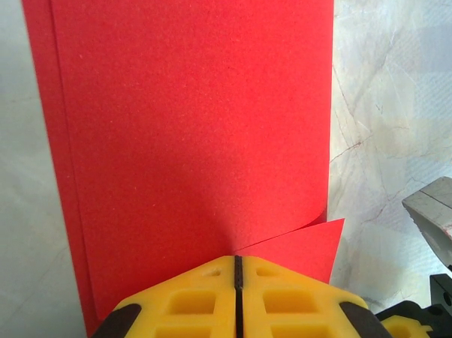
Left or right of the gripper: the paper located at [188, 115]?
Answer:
left
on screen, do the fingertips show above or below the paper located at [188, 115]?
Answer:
below
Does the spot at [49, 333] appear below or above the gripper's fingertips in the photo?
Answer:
below
